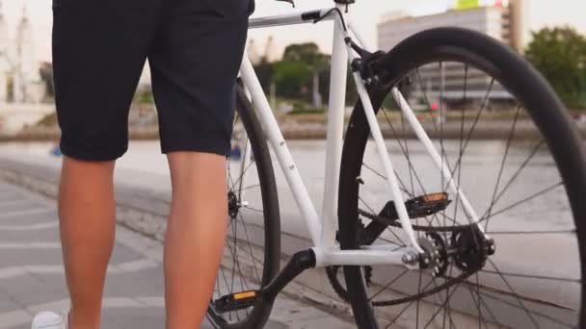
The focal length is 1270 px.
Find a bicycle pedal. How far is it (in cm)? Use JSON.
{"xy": [418, 206], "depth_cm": 210.5}
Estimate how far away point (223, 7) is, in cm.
196.2
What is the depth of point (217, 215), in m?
2.01
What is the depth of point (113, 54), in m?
1.94
